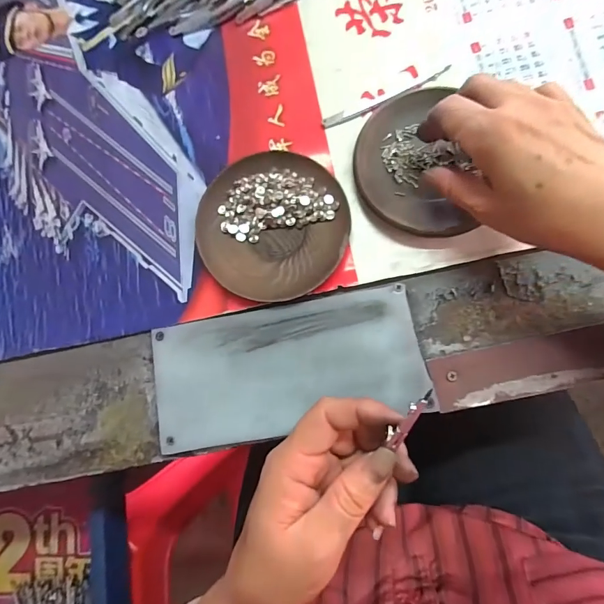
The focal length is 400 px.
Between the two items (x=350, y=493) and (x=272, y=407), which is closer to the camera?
(x=350, y=493)

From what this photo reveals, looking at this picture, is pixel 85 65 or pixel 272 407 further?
pixel 85 65

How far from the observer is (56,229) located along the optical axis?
0.337 meters

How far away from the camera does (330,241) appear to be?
29.9cm

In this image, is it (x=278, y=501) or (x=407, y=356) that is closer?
(x=278, y=501)

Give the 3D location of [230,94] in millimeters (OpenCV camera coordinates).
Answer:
(-61, -176, 335)

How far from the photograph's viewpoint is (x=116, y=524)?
44.4 centimetres

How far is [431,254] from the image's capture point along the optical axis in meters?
0.292

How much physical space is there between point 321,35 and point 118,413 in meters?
0.351

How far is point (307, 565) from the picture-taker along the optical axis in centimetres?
18.9

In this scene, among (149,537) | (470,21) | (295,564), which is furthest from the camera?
(149,537)

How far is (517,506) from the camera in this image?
1.137 feet

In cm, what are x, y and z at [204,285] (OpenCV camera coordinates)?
(-7.7, -1.3, 31.3)

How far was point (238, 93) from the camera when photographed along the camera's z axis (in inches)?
13.13

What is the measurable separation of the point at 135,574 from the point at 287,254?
43.2cm

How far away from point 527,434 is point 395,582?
177mm

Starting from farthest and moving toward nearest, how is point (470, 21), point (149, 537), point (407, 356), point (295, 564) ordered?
point (149, 537) → point (470, 21) → point (407, 356) → point (295, 564)

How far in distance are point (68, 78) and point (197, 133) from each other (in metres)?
0.138

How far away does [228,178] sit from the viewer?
1.022 feet

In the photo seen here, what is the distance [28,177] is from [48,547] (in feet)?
1.424

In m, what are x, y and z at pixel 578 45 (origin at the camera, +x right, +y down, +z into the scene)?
(0.214, -0.198, 0.306)

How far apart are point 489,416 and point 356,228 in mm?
229

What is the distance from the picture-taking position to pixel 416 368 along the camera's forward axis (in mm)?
276
